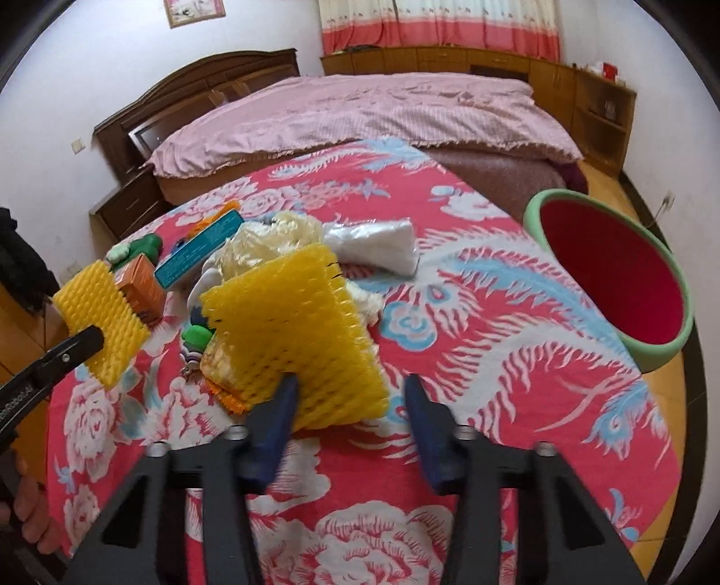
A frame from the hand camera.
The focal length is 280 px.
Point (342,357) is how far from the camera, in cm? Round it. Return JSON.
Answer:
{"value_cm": 11}
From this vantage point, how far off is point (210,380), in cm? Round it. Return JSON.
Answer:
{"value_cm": 15}
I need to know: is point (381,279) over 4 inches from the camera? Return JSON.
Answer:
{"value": true}
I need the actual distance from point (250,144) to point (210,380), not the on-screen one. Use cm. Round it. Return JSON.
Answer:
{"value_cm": 98}
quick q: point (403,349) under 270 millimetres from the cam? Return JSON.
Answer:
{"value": true}
